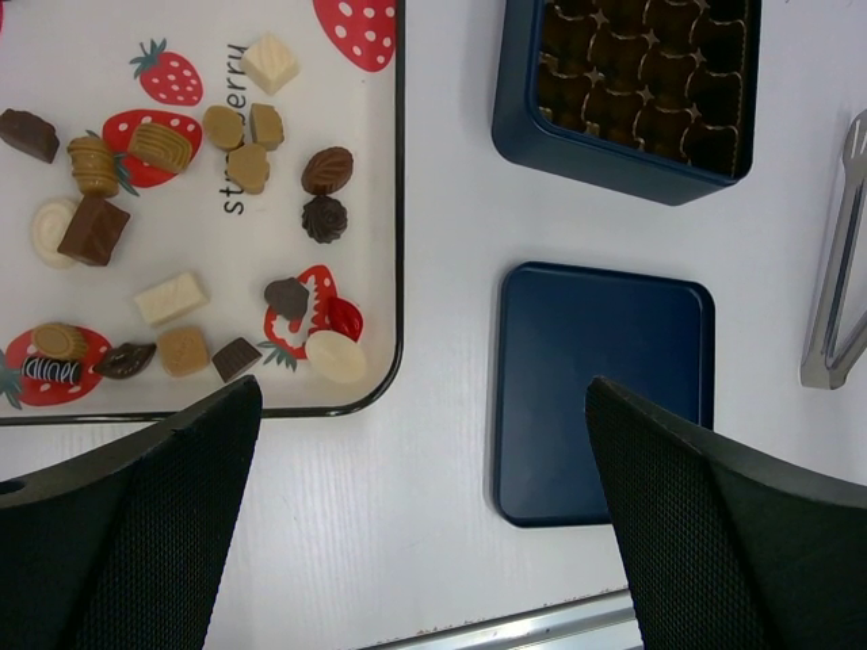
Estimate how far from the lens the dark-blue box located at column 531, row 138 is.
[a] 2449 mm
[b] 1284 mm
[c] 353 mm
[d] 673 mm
c
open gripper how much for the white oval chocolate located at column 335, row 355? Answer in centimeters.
2.7 cm
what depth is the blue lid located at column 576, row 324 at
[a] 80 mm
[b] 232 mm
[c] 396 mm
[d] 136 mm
c
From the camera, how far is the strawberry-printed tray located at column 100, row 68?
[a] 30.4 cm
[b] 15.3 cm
a
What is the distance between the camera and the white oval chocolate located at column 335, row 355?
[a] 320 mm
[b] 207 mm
a
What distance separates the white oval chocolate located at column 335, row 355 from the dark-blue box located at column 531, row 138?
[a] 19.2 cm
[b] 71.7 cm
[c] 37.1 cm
a
